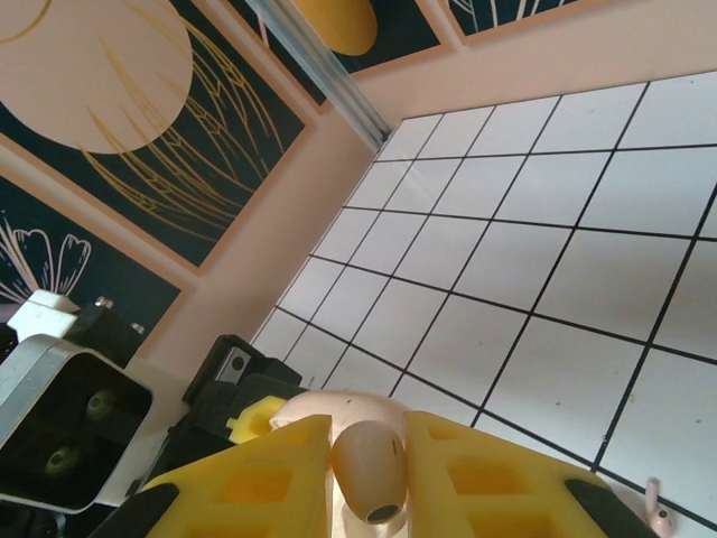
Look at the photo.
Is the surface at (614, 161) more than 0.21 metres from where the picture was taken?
Yes

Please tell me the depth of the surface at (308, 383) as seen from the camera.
Approx. 55.2 centimetres

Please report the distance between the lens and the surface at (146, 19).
Approx. 60.8 centimetres

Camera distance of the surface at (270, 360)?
Approx. 20.6 centimetres

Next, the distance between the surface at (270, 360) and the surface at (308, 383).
Approx. 36.0 centimetres

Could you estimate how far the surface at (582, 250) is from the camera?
Approx. 41.3 centimetres

